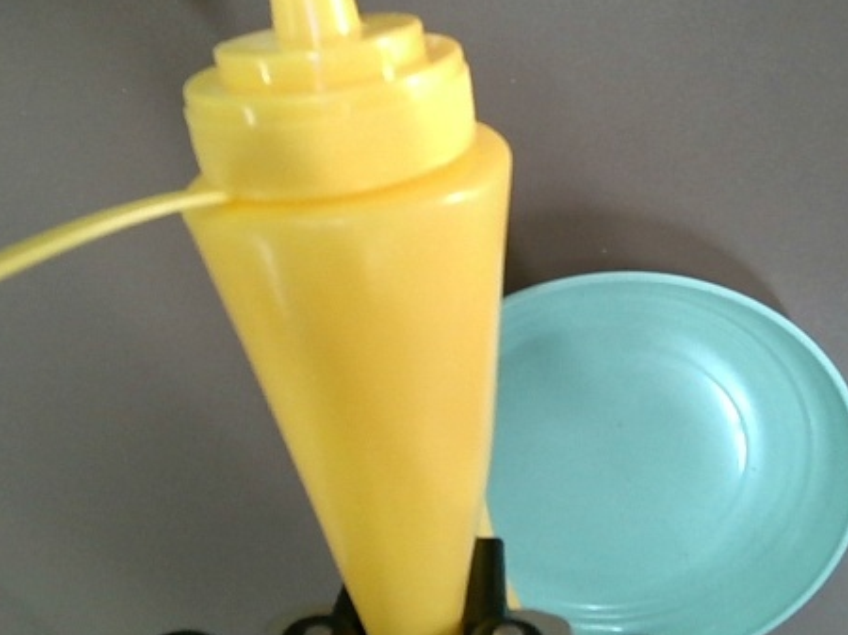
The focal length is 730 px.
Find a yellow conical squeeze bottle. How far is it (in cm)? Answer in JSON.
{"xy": [355, 242], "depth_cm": 8.4}
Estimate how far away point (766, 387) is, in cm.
28.9
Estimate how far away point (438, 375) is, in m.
0.096
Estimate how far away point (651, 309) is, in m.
0.271
